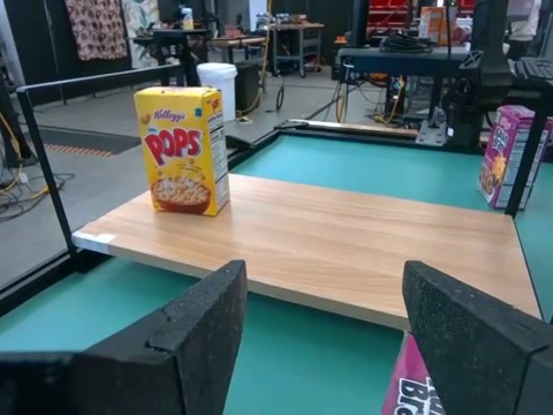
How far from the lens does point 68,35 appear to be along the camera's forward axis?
13.432 feet

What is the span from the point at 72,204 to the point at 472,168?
2304 millimetres

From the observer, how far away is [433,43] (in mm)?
1116

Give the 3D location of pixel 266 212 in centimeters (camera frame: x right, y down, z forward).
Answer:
(-1.0, 0.6, 39.7)

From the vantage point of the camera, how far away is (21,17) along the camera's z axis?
3.875 m

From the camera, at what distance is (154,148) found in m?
0.373

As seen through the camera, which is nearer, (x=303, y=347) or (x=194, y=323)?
(x=194, y=323)

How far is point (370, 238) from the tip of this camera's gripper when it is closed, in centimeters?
25.1

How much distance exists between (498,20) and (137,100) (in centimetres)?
57.2

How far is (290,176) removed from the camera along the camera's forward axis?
0.597 meters

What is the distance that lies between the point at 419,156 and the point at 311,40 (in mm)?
4552

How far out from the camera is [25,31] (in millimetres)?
3923

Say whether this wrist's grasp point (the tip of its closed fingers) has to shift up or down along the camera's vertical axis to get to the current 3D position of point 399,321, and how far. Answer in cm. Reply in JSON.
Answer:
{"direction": "down", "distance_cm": 5.9}

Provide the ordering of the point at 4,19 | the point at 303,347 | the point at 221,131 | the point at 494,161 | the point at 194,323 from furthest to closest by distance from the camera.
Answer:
the point at 4,19 > the point at 494,161 > the point at 221,131 > the point at 303,347 > the point at 194,323

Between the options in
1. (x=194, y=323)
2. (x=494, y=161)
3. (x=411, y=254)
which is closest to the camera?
(x=194, y=323)

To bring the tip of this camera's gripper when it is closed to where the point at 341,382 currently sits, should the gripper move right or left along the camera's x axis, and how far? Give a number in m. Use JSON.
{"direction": "right", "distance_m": 0.031}

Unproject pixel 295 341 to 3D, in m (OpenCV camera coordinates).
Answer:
(0.015, 0.105, 0.291)

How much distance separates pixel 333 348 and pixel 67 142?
3795 millimetres

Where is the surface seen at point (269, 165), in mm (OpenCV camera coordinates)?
(-12, -73, 649)

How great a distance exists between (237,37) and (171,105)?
13.351ft

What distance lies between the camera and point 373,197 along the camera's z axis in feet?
1.397

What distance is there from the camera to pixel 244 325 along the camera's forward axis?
0.308m

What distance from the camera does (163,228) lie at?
37.1 cm

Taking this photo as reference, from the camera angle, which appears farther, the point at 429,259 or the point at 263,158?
the point at 263,158

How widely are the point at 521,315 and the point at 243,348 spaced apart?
9.71 inches

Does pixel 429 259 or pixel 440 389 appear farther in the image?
pixel 429 259

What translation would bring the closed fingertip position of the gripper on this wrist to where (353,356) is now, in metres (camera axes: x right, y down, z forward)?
(0.043, 0.092, 0.167)
